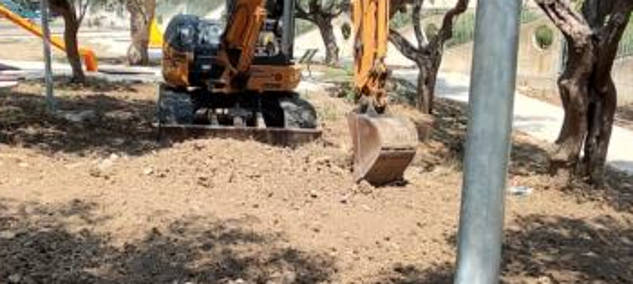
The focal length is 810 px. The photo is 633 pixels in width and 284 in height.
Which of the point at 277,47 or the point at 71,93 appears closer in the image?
the point at 277,47

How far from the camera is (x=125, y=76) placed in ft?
66.4

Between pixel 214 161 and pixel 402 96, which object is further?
pixel 402 96

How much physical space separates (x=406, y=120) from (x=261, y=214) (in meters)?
2.21

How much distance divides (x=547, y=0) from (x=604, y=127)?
155 cm

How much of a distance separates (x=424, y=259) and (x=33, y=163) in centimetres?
491

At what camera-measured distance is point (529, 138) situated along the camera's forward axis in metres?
14.2

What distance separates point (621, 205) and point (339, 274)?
432 centimetres

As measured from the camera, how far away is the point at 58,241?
19.5 feet

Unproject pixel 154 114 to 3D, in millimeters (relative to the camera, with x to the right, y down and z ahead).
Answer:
(-2727, -444, 13610)

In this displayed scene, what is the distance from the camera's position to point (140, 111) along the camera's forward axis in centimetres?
1392

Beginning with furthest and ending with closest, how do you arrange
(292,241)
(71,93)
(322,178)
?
(71,93) > (322,178) > (292,241)

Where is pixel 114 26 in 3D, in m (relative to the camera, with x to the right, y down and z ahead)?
(-14.35, -8.16, 57.80)

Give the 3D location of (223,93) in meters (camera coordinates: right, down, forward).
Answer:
(-1.27, -0.65, 11.04)

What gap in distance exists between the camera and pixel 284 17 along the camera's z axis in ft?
37.0

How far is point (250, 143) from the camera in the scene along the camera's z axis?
31.8 ft

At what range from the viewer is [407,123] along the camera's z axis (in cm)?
840

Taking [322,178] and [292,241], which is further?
[322,178]

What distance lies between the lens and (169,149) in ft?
30.7

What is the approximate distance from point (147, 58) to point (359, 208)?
61.8ft

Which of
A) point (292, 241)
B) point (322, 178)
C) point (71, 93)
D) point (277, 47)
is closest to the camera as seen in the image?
point (292, 241)

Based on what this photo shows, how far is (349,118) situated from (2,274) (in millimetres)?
4496

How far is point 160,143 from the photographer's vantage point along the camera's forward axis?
10539 millimetres
